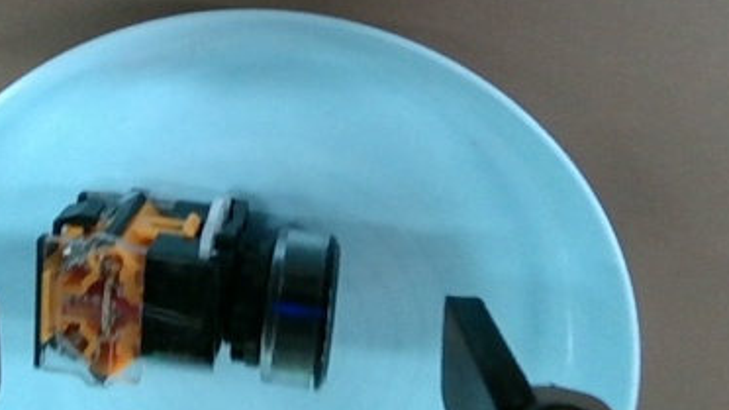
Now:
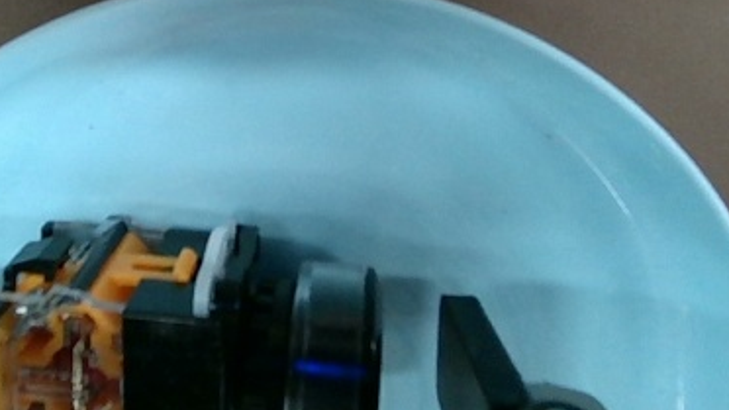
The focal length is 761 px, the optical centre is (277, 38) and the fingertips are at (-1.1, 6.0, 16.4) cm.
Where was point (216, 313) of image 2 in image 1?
[216, 259]
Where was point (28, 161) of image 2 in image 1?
[72, 144]
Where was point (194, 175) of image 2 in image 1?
[199, 160]
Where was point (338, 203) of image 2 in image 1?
[309, 185]
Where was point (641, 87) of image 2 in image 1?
[544, 110]
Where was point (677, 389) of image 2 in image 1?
[567, 347]
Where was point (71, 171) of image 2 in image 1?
[104, 153]
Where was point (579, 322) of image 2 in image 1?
[492, 289]
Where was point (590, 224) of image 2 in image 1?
[501, 213]
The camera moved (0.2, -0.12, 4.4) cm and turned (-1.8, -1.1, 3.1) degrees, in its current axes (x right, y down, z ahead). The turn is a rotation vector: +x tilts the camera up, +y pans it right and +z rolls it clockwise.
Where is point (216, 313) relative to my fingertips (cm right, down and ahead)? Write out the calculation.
Match in image 1: (216, 259)
Lens distortion: small
Corrected for the turn = (216, 259) rotated by (1.8, 1.1, -3.1) degrees = (242, 236)
Shift in y = 236 − 313 = -77 px
Pixels from centre = 236 − 38 = 198 px
Depth = (focal length × move down − pixels from centre × move ahead) / shift = (761 × (-0.12) − 198 × 4.4) / (-77) = (-91.32 − 871.2) / (-77) = -962.52 / (-77) = 12.5 cm
Right of the camera = (x − centre x) × depth / focal length = (216 − 277) × 12.5 / 761 = -1.0 cm
Down from the camera = (y − centre y) × depth / focal length = (313 − 38) × 12.5 / 761 = 4.5 cm
Offset = (right, down, depth) − fingertips = (-1.0, 4.5, 12.5) − (-1.1, 6.0, 16.4) = (0.1, -1.5, -3.9) cm
Between the fingers? no
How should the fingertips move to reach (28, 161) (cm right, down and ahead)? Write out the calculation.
Match in image 1: (72, 144)
Lens distortion: small
Corrected for the turn = (72, 144) rotated by (1.8, 1.1, -3.1) degrees = (94, 130)
Shift in x = 94 − 28 = 66 px
Pixels from centre = 94 − 277 = -183 px
Depth = (focal length × move right − pixels from centre × move ahead) / shift = (761 × 0.2 − (-183) × 4.4) / 66 = (152.2 − (-805.2)) / 66 = 957.4 / 66 = 14.5 cm
Right of the camera = (x − centre x) × depth / focal length = (28 − 277) × 14.5 / 761 = -4.7 cm
Down from the camera = (y − centre y) × depth / focal length = (161 − 38) × 14.5 / 761 = 2.3 cm
Offset = (right, down, depth) − fingertips = (-4.7, 2.3, 14.5) − (-1.1, 6.0, 16.4) = (-3.6, -3.7, -1.9) cm
Between the fingers? no
